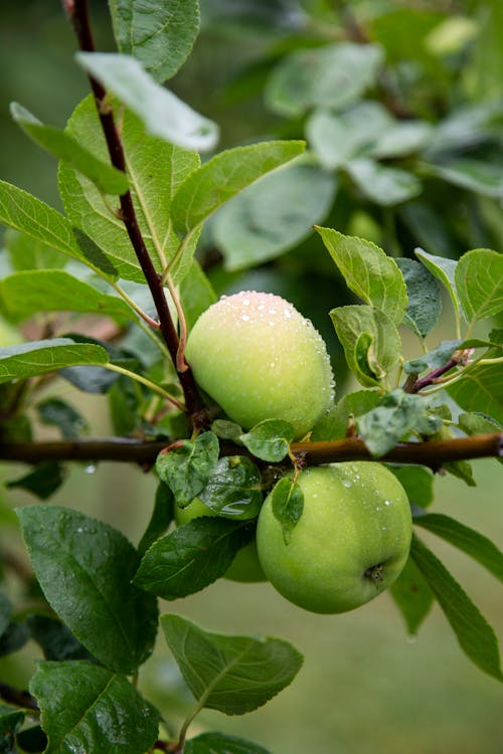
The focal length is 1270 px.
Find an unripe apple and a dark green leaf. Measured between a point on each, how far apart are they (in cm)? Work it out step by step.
Unripe apple: at (339, 538), depth ≈ 51.2 cm
Dark green leaf: at (92, 584), depth ≈ 57.6 cm
Offset across the image ≈ 11.2 cm
Depth offset = 57.6 - 51.2 = 6.4 cm
Distance = sqrt(offset across the image^2 + depth offset^2) = sqrt(11.2^2 + 6.4^2) = 12.9 cm
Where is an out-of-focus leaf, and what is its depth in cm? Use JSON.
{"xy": [230, 666], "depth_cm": 52.4}
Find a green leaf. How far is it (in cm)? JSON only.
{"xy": [145, 193], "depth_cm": 52.3}
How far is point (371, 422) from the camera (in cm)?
48.5
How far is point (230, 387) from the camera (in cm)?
53.3
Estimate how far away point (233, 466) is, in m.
0.534
